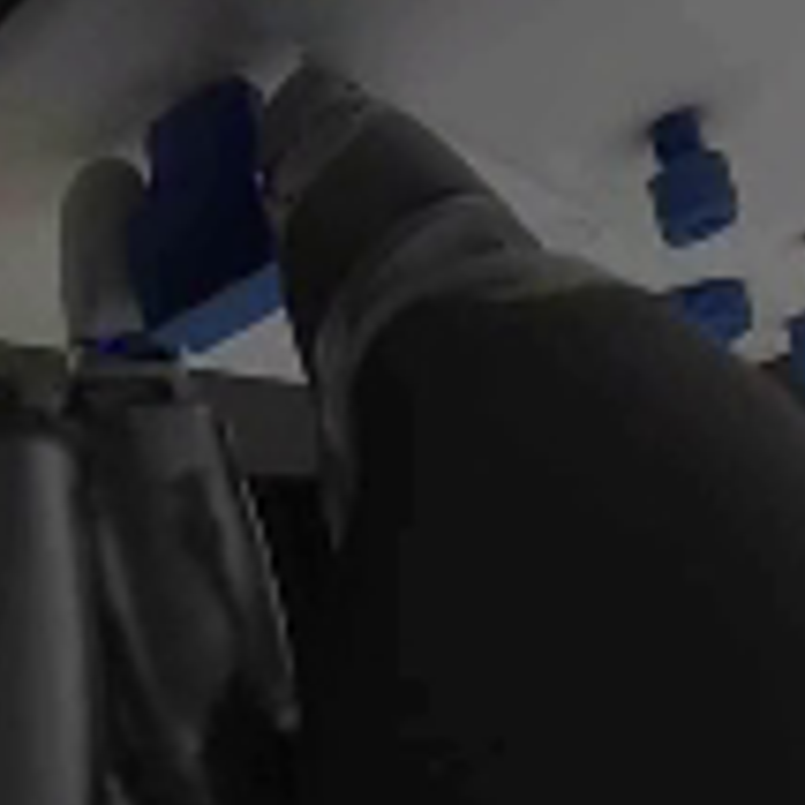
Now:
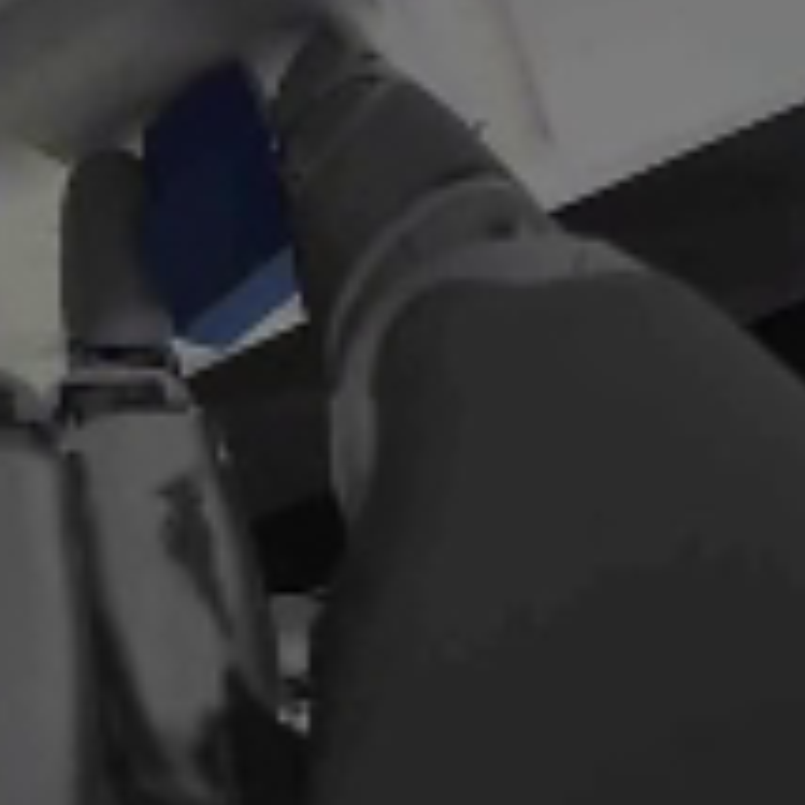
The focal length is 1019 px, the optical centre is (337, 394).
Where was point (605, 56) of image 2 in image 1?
out of view
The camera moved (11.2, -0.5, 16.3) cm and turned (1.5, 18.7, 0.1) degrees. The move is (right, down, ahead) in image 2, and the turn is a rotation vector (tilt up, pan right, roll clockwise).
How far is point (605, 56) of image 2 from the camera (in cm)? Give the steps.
Match in image 1: out of view, so can't triangulate
Depth by eye ≈ 17.4 cm
